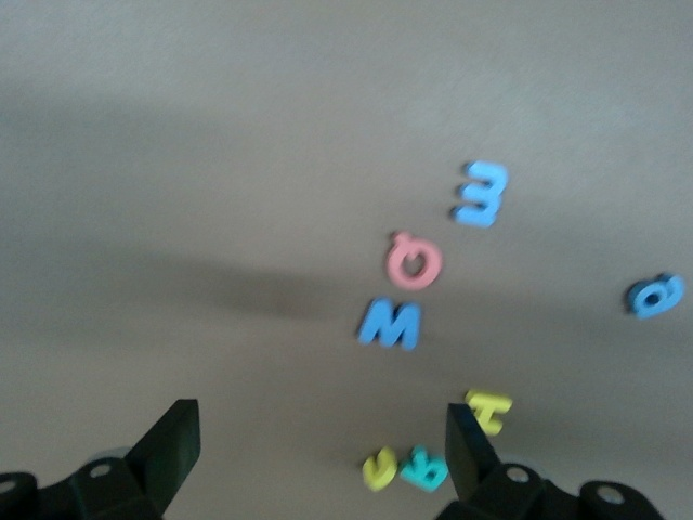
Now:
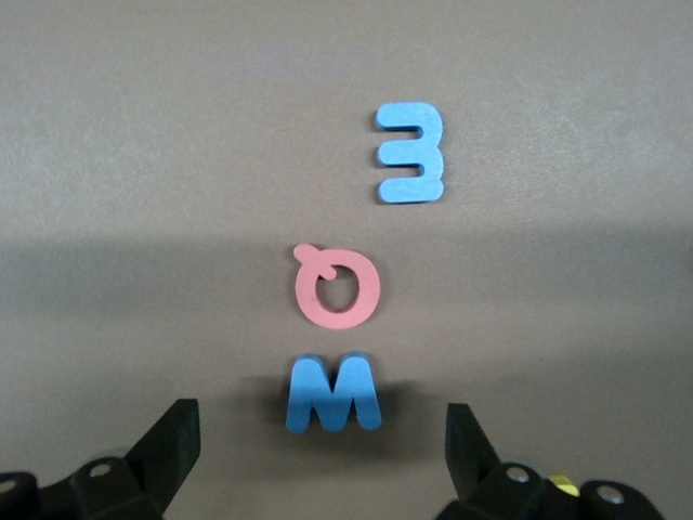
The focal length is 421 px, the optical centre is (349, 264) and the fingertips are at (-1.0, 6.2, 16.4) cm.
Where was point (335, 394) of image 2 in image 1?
[394, 325]
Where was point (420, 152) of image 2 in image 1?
[488, 196]
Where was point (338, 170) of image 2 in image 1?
[434, 194]
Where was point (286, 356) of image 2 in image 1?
[370, 297]
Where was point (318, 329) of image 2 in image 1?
[395, 286]
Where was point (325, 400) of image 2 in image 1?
[386, 327]
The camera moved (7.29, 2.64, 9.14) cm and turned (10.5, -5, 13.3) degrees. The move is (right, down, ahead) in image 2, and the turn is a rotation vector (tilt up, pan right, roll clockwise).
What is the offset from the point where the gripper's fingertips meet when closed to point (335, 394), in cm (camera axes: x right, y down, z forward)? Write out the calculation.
Match in image 1: (394, 325)
Lens distortion: small
With the camera's turn undone = (394, 325) rotated by (-10.5, 5, -13.3) degrees = (457, 390)
Disparity in x = 457 - 335 = 122 px
Pixels from centre = 457 - 349 = 108 px
Depth = (focal length * move right - pixels from centre * move ahead) / disparity = (421 * 7.29 - 108 * 9.14) / 122 = (3069.09 - 987.12) / 122 = 2081.97 / 122 = 17.1 cm
Right of the camera = (x - centre x) * depth / focal length = (335 - 349) * 17.1 / 421 = -0.6 cm
Down from the camera = (y - centre y) * depth / focal length = (394 - 264) * 17.1 / 421 = 5.3 cm
From the fingertips = (right, down, depth) - fingertips = (-0.6, 5.3, 17.1) - (-1.0, 6.2, 16.4) = (0.4, -0.9, 0.7) cm
Between the fingers? maybe
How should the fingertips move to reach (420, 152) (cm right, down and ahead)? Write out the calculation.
Match in image 1: (488, 196)
Lens distortion: small
With the camera's turn undone = (488, 196) rotated by (-10.5, 5, -13.3) degrees = (516, 238)
Disparity in x = 516 - 420 = 96 px
Pixels from centre = 516 - 349 = 167 px
Depth = (focal length * move right - pixels from centre * move ahead) / disparity = (421 * 7.29 - 167 * 9.14) / 96 = (3069.09 - 1526.38) / 96 = 1542.71 / 96 = 16.1 cm
Right of the camera = (x - centre x) * depth / focal length = (420 - 349) * 16.1 / 421 = 2.7 cm
Down from the camera = (y - centre y) * depth / focal length = (152 - 264) * 16.1 / 421 = -4.3 cm
From the fingertips = (right, down, depth) - fingertips = (2.7, -4.3, 16.1) - (-1.0, 6.2, 16.4) = (3.7, -10.5, -0.3) cm
Between the fingers? no
